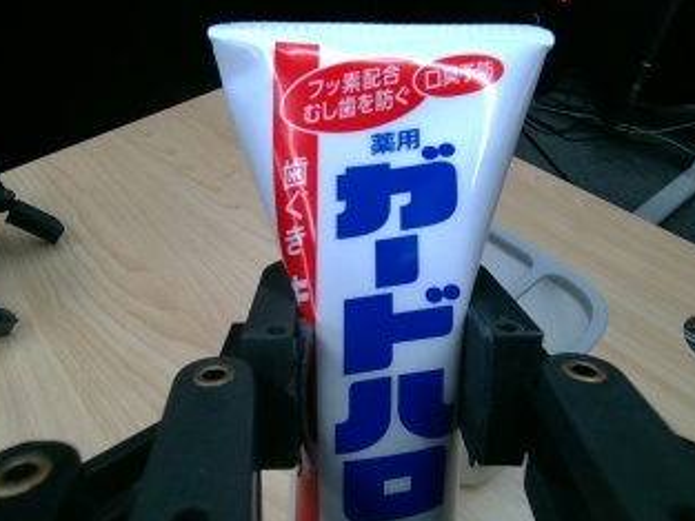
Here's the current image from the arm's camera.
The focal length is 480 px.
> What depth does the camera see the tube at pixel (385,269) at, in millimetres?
About 78 mm
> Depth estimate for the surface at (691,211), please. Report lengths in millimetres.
About 1496 mm
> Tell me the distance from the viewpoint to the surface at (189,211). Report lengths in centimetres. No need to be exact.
About 42 cm
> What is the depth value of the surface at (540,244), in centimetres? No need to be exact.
About 40 cm
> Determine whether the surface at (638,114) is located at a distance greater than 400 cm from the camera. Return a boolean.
False
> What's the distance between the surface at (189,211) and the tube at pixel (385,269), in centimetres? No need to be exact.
About 38 cm
